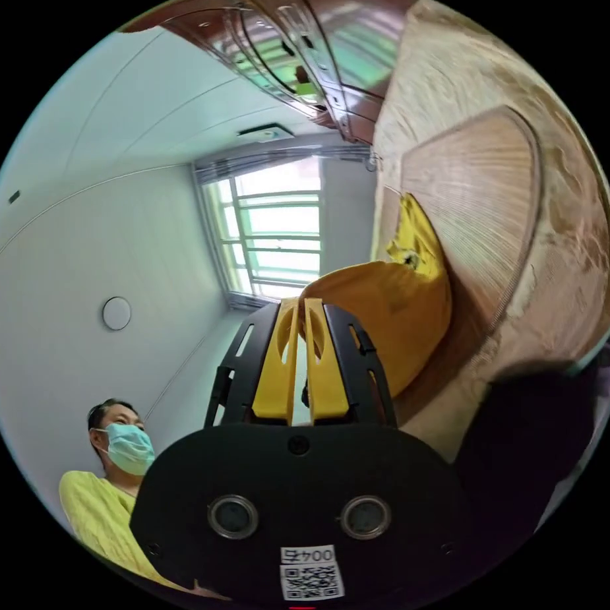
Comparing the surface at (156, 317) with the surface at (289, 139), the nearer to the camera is the surface at (289, 139).
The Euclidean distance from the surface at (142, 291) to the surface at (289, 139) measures 3.09 m.
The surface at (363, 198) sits 2.40 m from the camera.
